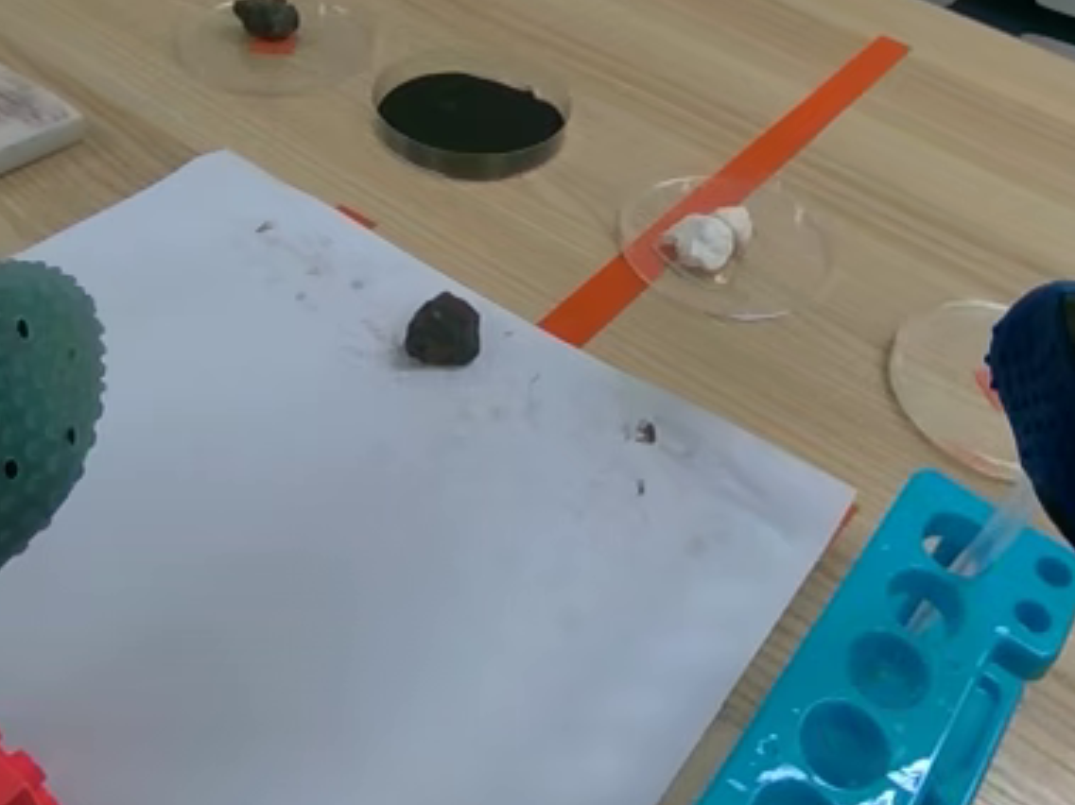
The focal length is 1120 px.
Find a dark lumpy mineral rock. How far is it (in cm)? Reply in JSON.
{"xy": [443, 333], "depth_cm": 38.9}
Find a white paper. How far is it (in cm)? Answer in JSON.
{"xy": [367, 639], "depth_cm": 31.2}
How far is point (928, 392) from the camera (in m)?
0.419
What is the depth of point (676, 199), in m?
0.486
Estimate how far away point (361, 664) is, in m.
0.306
